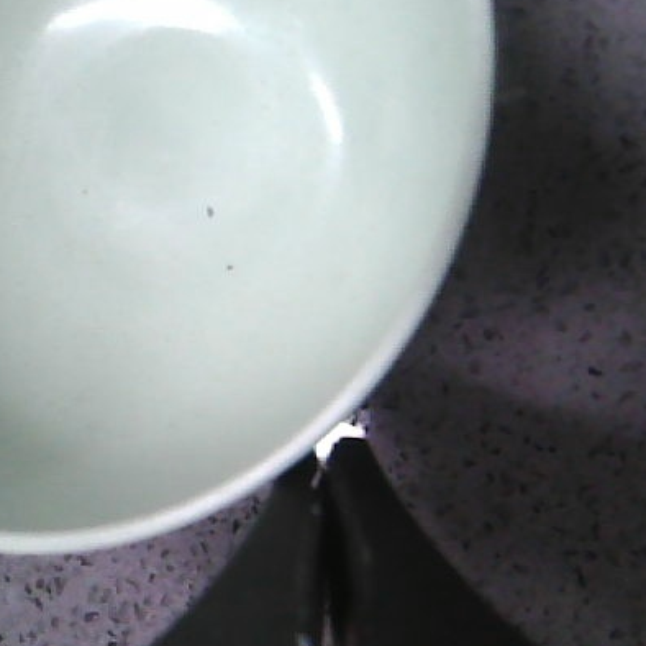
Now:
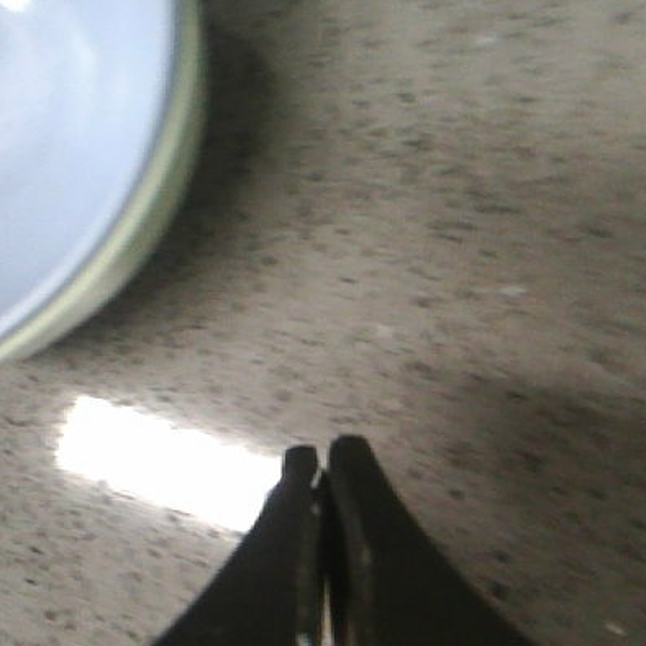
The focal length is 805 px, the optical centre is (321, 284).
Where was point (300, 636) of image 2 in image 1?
on the gripper
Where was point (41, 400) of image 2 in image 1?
hidden
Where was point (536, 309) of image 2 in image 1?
out of view
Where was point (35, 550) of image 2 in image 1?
out of view
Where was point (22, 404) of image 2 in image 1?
hidden
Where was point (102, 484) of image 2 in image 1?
hidden
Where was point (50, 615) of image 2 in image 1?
out of view
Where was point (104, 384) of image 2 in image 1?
hidden
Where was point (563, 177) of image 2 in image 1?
out of view
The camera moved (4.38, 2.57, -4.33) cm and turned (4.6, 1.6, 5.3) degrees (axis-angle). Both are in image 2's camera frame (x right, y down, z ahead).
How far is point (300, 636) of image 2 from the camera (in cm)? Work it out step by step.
Same point in image 1: it moves with the camera, so can't triangulate
Depth by eye ≈ 6.8 cm
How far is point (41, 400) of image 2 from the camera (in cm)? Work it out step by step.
Same point in image 1: hidden, so can't triangulate
Depth by eye ≈ 20.6 cm
